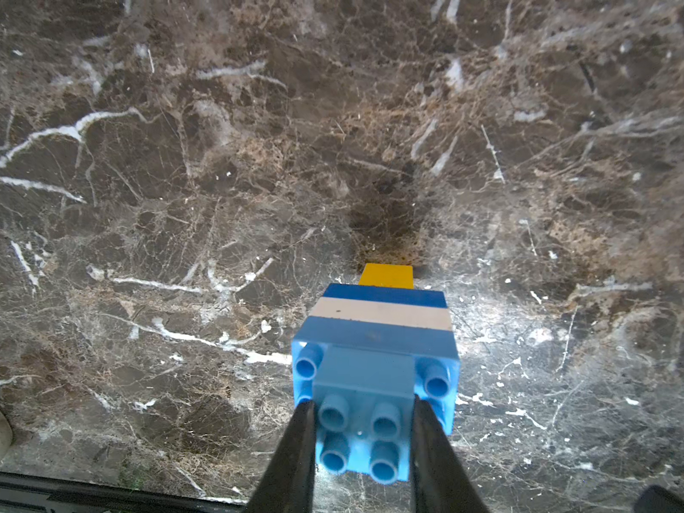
Q1. Which has the larger distance to the camera, the spot at column 490, row 370 or the spot at column 167, row 428?
A1. I think the spot at column 167, row 428.

Q2. Along the viewing direction, how far away is the spot at column 418, row 324 (centimetres)? Round it.
A2. Somewhere near 12 cm.

Q3. How long would a straight line from the spot at column 418, row 324 to the spot at column 490, row 370 be (centimetres)? Round it.
A3. That's roughly 12 cm.

Q4. Along the viewing direction, how far away is the spot at column 165, row 73 (centimetres)? Round it.
A4. Roughly 20 cm from the viewpoint.

Q5. how far is it the spot at column 525, row 429 to the spot at column 167, row 428
In centimetres, please. Round it.
A5. Best guess: 32 cm.

Q6. Report the point-to-point distance between the spot at column 165, row 73 and the spot at column 487, row 263. In centimetres, please. Round it.
A6. Roughly 24 cm.

Q7. For this photo, is the spot at column 487, row 263 or the spot at column 63, row 198 closer to the camera?
A7. The spot at column 487, row 263 is nearer the lens.

Q8. What's the distance to the spot at column 525, row 429 from the camera position (centimetres)? Round it.
A8. The spot at column 525, row 429 sits about 21 cm away.

